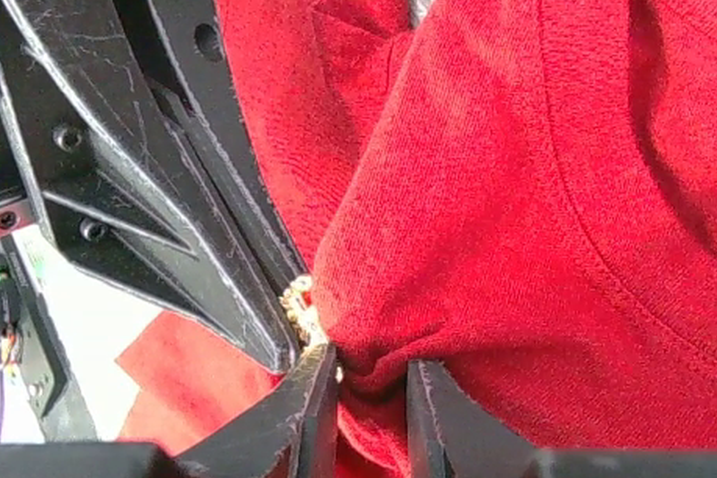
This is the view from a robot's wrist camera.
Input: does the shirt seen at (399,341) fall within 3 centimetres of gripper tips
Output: yes
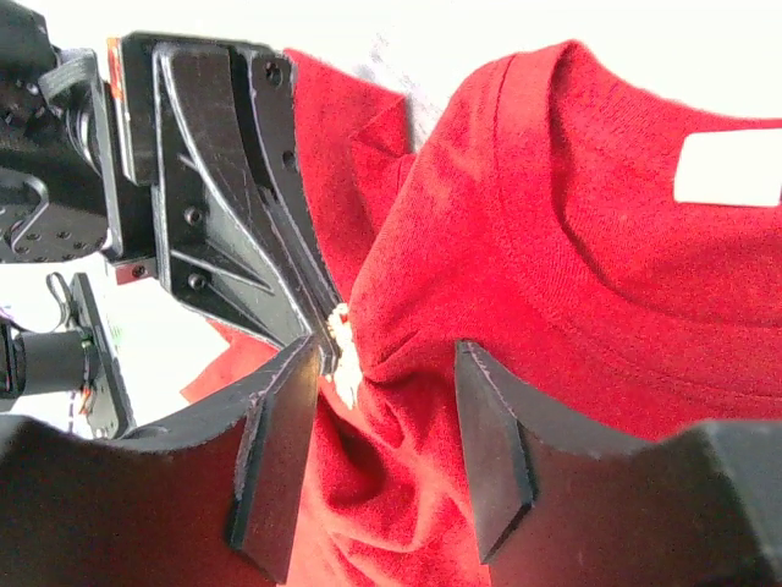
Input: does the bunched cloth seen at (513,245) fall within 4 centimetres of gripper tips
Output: no
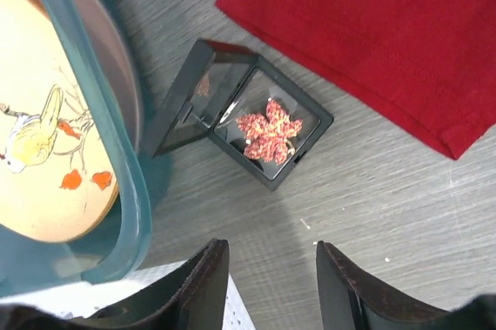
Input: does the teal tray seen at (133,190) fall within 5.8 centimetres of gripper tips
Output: no
